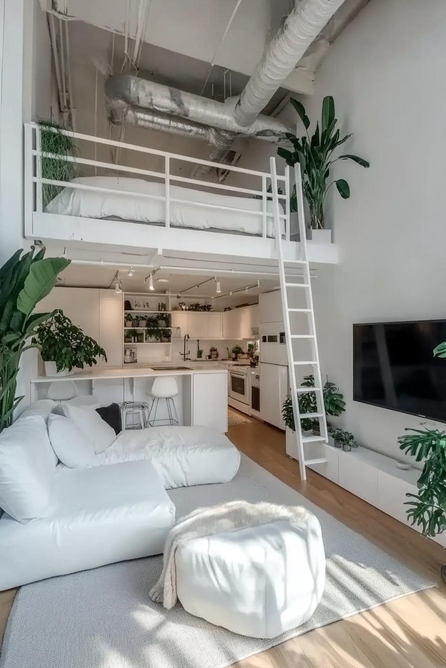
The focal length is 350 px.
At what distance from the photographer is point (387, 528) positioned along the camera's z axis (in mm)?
2609

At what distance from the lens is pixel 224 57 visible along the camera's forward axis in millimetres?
3801

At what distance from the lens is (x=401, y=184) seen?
3.06m

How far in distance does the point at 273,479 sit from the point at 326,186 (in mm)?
3261

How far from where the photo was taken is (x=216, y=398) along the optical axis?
4812 mm

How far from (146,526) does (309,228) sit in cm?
341

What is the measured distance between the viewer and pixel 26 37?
2.72 m

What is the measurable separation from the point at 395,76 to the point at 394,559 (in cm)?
381

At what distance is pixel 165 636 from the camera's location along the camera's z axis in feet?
5.38

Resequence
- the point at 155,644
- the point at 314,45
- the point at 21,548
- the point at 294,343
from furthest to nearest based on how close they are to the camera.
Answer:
1. the point at 294,343
2. the point at 314,45
3. the point at 21,548
4. the point at 155,644

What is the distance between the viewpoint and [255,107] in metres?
3.90

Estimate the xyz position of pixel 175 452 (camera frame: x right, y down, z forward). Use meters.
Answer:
(-0.43, 1.08, 3.21)

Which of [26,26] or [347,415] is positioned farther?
[347,415]

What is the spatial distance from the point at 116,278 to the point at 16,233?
247cm

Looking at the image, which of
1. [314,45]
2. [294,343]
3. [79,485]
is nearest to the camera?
[79,485]

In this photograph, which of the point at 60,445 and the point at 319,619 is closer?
the point at 319,619

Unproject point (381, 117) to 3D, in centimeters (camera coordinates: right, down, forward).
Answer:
(146, -200, 326)

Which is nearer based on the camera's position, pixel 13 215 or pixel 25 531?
pixel 25 531

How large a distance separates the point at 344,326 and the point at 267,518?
2451 millimetres

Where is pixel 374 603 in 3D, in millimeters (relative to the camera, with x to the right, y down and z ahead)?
(795, 1419, 1860)

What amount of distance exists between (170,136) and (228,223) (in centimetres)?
295

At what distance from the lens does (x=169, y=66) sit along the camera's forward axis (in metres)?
4.34

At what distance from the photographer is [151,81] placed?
4.21m
